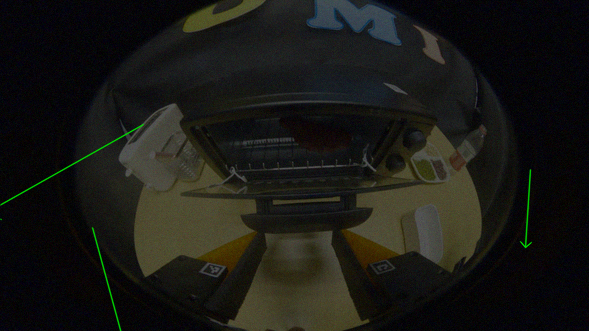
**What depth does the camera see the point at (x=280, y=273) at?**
167 millimetres

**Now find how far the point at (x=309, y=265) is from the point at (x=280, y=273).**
47 millimetres

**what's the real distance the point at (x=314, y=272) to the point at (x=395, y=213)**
179 millimetres

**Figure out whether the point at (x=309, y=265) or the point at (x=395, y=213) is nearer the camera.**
The point at (x=309, y=265)

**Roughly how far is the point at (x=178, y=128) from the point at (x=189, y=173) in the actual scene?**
150 millimetres

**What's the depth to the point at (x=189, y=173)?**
289 millimetres

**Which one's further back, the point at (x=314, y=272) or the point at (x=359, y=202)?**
The point at (x=359, y=202)

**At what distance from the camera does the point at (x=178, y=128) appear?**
292 millimetres

